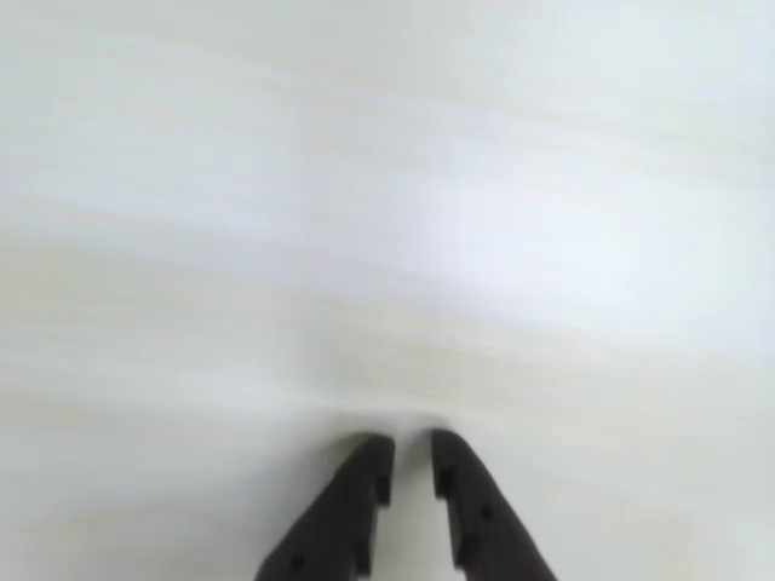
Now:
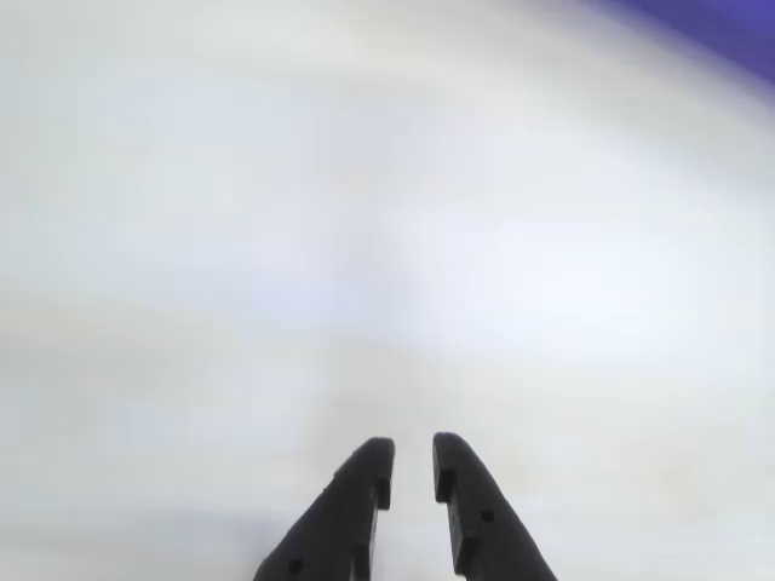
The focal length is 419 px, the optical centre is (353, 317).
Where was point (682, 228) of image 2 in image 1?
out of view
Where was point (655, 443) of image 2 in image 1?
out of view
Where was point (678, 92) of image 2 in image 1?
out of view
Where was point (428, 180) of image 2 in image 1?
out of view
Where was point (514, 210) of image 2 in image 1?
out of view
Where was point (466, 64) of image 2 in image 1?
out of view
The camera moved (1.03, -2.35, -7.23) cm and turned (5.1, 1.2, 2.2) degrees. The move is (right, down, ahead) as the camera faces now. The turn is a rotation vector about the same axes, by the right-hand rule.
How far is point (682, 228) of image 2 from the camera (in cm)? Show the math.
Match in image 1: out of view, so can't triangulate
Depth ~ 20.0 cm
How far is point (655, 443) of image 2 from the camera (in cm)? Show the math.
Match in image 1: out of view, so can't triangulate
Depth ~ 19.1 cm
